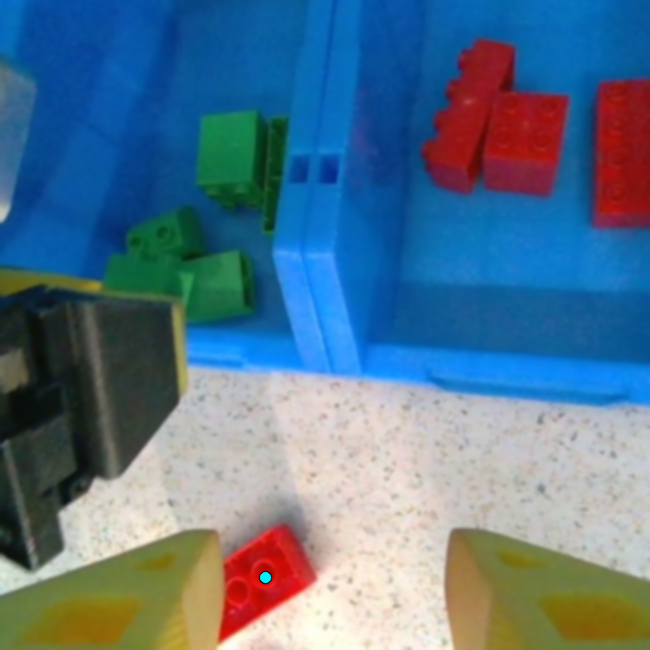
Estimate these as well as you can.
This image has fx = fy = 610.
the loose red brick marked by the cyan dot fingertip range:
0.21 m
